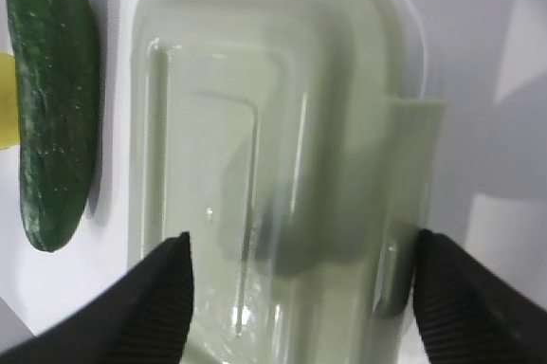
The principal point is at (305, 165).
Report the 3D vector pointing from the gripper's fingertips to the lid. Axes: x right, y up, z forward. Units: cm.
-0.6, 3.2, -1.1
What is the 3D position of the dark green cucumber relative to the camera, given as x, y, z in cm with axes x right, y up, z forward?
-13.4, 7.8, 24.7
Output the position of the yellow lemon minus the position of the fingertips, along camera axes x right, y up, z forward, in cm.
-20.4, 5.5, 20.4
